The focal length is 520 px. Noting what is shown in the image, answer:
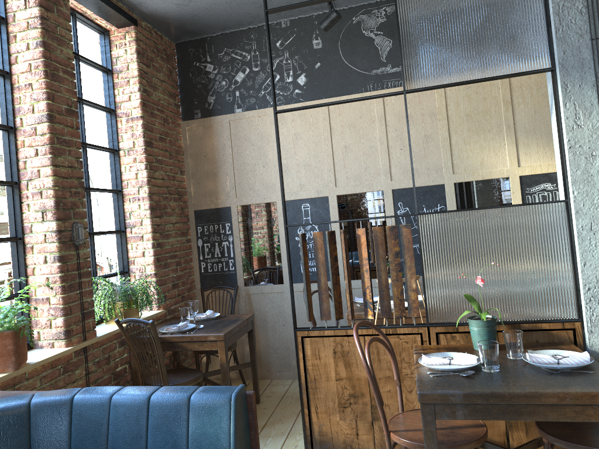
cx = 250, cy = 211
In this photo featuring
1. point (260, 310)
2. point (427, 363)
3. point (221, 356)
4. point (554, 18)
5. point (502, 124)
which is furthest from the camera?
point (260, 310)

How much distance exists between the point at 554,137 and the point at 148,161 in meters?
2.93

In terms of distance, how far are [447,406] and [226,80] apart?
3690mm

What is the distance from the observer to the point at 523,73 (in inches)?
103

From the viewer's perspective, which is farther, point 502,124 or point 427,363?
point 502,124

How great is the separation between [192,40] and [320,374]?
3502 mm

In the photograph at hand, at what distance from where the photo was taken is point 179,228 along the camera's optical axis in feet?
15.7

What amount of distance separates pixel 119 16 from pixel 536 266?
11.3 ft

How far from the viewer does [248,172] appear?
4.86 metres

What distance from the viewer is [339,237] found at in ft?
15.1

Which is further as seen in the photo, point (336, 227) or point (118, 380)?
point (336, 227)

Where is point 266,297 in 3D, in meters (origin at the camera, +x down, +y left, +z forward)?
(0.81, -0.15, 4.81)

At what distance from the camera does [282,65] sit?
4.79 m

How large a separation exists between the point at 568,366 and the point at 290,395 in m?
2.52

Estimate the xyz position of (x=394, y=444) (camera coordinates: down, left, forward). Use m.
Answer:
(1.12, -0.69, 2.46)

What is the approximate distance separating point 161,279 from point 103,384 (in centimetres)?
111

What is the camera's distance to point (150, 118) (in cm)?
441

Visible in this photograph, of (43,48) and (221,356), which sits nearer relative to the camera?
(43,48)

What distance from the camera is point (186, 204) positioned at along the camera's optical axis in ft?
16.4

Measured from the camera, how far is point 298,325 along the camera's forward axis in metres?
4.72

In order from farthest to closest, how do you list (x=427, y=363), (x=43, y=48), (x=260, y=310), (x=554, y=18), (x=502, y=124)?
(x=260, y=310)
(x=502, y=124)
(x=43, y=48)
(x=554, y=18)
(x=427, y=363)

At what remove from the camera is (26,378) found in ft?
8.99

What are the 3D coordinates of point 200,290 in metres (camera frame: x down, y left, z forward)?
(0.77, 0.48, 4.99)
